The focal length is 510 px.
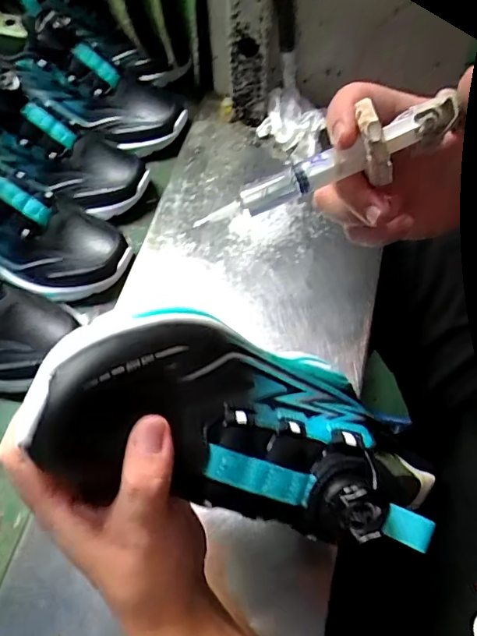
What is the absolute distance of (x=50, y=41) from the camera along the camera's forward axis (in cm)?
51.2

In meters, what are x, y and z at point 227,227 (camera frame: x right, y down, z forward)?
(-0.011, -0.091, 0.512)

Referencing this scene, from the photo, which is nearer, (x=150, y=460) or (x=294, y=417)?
(x=150, y=460)

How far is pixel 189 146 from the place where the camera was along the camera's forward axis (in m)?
0.571

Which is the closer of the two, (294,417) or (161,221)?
(294,417)

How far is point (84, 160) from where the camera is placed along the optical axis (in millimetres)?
532

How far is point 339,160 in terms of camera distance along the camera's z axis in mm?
258

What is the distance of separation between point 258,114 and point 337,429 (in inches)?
15.69

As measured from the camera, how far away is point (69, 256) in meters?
0.487

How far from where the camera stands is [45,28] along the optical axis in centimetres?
50.4

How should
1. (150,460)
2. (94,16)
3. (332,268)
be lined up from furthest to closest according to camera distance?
(94,16)
(332,268)
(150,460)

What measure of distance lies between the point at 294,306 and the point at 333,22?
0.281m

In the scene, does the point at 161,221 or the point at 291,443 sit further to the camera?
the point at 161,221

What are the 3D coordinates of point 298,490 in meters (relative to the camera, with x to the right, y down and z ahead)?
(0.030, 0.086, 0.255)

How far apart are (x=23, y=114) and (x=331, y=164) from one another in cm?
36.9

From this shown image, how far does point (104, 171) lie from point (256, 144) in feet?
0.548

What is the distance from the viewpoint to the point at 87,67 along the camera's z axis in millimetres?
536

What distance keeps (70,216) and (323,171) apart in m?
0.328

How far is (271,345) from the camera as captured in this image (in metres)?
0.461

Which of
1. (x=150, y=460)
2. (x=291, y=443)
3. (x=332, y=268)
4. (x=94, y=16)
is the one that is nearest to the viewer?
(x=150, y=460)

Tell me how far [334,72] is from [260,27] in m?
0.090

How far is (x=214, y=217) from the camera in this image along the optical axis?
1.710 feet

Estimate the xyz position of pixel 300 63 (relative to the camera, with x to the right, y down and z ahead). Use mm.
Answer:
(63, -257, 517)
